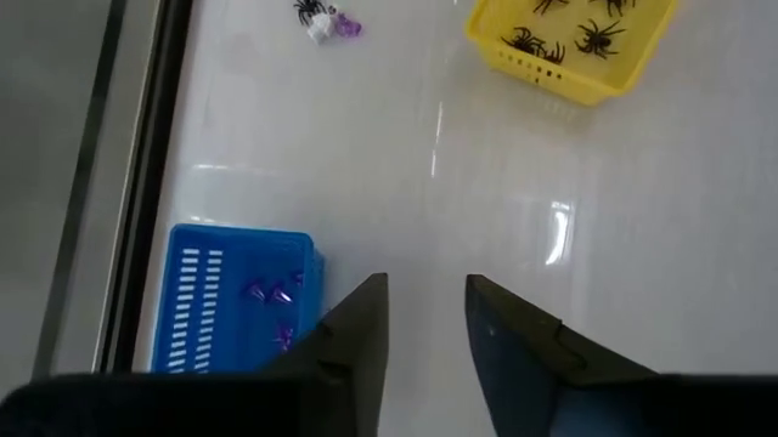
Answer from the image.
Operator: To slide the black spider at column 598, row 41 away from the centre of the photo, which side of it should I push, left or right?
A. right
B. left
Robot: B.
Operator: When the black spider is dragged toward the photo's centre, which side of it leads, right or left?
A. left
B. right
Robot: A.
